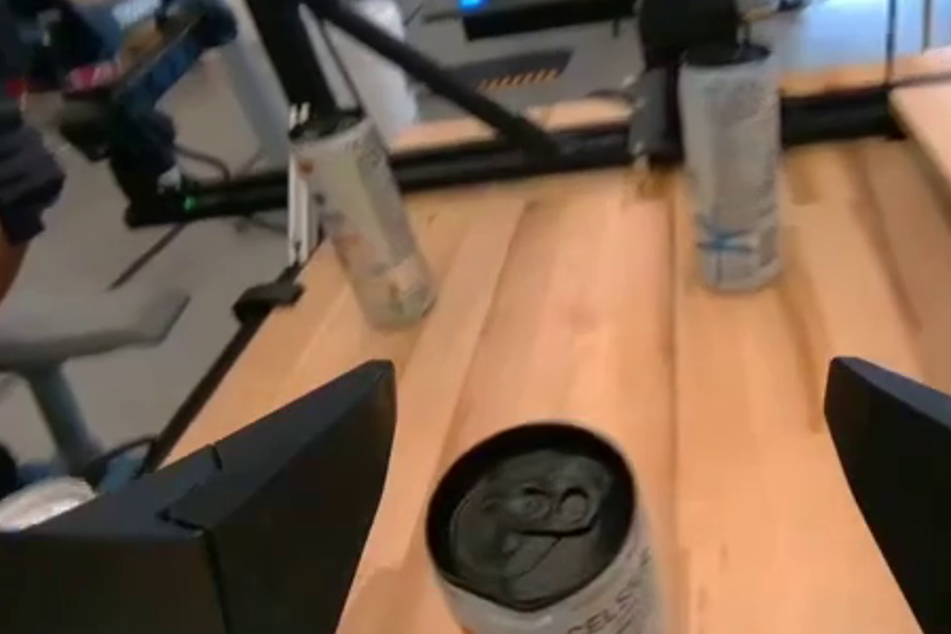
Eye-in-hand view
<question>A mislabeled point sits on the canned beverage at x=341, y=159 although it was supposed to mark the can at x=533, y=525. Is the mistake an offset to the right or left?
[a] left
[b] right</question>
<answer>[a]</answer>
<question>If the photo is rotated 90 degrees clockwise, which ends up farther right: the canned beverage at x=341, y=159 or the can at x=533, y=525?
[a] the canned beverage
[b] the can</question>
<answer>[a]</answer>
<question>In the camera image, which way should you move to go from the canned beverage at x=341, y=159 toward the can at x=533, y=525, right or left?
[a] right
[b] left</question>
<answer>[a]</answer>
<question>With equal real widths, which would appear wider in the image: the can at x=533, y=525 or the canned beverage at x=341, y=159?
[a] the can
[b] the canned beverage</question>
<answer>[a]</answer>
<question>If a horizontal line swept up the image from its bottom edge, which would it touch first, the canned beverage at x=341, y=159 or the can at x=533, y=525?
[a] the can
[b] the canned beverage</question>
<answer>[a]</answer>
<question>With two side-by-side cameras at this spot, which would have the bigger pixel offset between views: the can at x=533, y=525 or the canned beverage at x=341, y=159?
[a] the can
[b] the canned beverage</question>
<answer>[a]</answer>
